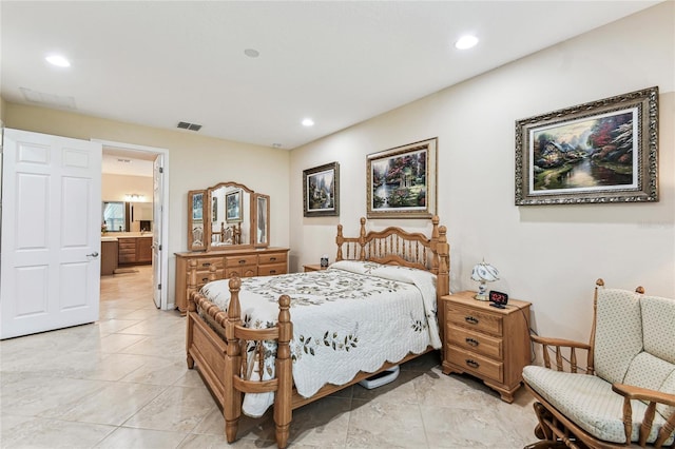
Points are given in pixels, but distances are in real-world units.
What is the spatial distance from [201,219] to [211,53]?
2.99 m

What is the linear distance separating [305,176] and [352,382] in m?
3.91

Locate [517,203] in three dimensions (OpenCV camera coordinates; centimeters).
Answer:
(160, -18, 267)

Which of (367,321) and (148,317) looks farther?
(148,317)

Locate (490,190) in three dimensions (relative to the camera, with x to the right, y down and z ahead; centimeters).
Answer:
(148, -33, 289)

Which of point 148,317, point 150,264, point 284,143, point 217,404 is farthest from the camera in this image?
point 150,264

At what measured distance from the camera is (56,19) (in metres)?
2.18

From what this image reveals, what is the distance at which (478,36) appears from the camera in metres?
2.34

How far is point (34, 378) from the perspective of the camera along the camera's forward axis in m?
2.60

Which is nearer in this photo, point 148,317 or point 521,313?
point 521,313

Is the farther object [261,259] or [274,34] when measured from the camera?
[261,259]

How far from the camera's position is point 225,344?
2.11 m

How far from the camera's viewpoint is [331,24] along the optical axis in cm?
222

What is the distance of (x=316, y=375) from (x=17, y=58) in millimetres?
3751

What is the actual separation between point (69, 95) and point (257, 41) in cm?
265

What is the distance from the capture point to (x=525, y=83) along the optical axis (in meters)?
2.64

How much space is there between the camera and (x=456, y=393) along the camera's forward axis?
2453 mm

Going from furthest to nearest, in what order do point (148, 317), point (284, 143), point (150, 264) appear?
1. point (150, 264)
2. point (284, 143)
3. point (148, 317)

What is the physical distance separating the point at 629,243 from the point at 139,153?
19.3 feet

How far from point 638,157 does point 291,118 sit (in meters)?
3.60

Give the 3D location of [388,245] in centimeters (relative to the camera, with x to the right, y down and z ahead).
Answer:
(66, 27, 389)

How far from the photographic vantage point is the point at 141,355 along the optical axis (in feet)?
10.2

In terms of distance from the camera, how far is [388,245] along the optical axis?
12.8 ft
